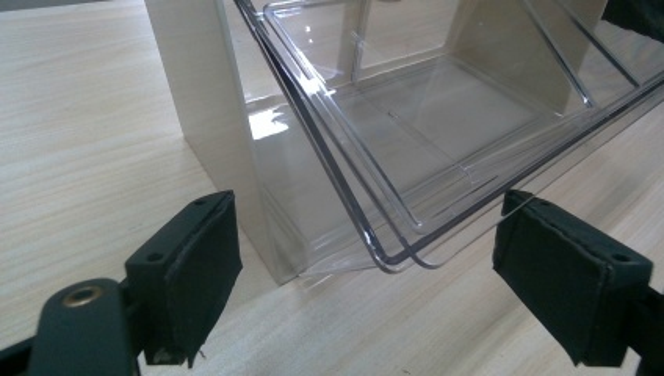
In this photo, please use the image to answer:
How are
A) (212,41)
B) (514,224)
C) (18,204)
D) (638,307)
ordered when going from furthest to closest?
1. (18,204)
2. (212,41)
3. (514,224)
4. (638,307)

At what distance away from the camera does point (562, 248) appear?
0.231 ft

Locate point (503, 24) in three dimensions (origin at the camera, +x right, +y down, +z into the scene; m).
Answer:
(0.154, -0.145, 0.299)

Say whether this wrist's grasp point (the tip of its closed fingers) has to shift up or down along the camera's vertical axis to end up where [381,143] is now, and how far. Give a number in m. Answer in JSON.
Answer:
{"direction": "up", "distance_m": 0.037}

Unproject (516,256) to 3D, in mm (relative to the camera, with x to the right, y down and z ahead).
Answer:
(47, 17, 85)

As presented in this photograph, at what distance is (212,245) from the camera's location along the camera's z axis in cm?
8.3

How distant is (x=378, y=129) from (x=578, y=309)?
18.8 cm

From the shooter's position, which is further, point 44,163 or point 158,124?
point 158,124

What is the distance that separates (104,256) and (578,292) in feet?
0.594

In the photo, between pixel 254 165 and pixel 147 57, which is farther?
pixel 147 57

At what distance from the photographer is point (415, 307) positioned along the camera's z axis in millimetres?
156

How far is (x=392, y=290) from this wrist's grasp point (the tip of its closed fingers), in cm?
6.7

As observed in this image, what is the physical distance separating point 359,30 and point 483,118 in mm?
119

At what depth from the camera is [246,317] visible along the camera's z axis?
146 millimetres

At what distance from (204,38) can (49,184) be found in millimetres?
139

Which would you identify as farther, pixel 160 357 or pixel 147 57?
pixel 147 57

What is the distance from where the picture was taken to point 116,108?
0.758 feet

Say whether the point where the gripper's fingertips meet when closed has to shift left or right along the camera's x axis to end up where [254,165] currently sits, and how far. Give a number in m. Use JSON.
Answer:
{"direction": "left", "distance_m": 0.038}

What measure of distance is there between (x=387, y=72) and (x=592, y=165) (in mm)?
171

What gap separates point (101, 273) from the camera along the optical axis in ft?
0.501

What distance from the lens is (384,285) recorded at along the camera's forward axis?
0.533 feet

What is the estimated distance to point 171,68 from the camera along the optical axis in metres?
0.169

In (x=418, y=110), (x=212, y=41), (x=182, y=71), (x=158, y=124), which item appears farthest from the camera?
(x=418, y=110)

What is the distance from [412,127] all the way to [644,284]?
0.196m

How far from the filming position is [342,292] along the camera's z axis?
0.158 meters

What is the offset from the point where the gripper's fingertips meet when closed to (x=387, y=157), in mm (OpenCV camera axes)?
(27, -26, 111)

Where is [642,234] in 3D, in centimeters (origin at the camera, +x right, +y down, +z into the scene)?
(18.7, 2.8, 20.2)
